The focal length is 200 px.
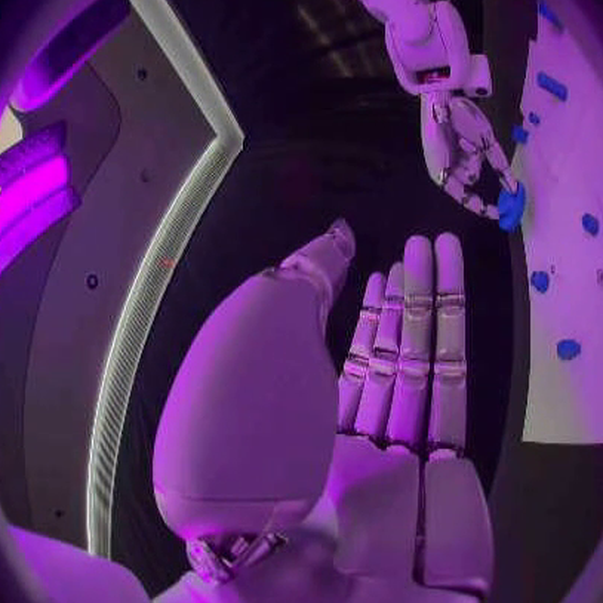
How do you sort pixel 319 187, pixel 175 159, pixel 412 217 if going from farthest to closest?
pixel 175 159, pixel 319 187, pixel 412 217

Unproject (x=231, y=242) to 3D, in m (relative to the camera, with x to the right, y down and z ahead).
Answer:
(-0.394, -0.270, 1.087)

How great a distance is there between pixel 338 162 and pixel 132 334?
5.140ft

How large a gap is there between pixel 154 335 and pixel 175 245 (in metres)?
0.548

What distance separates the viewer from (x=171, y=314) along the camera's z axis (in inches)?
44.33

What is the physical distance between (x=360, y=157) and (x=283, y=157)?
1.676 ft

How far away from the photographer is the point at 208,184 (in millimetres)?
1463

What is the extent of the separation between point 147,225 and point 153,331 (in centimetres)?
60.9

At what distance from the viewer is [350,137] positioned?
998 mm

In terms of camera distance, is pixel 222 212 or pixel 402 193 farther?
pixel 222 212

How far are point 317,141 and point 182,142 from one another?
108.9 cm

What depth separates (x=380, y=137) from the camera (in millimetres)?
912

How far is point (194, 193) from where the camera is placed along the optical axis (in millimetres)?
1400

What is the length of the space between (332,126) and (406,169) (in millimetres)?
588

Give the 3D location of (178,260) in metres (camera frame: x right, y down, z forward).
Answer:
(-0.899, -0.252, 1.309)

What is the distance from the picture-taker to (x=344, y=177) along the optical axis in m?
0.904

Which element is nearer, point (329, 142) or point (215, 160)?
point (329, 142)

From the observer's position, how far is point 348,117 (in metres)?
1.070

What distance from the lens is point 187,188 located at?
1.360 meters

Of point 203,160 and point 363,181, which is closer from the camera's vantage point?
point 363,181

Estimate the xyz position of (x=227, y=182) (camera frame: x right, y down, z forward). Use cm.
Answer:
(-56.3, -72.0, 137.5)

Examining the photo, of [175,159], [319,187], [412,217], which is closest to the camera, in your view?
[412,217]

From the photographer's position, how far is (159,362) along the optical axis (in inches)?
40.69
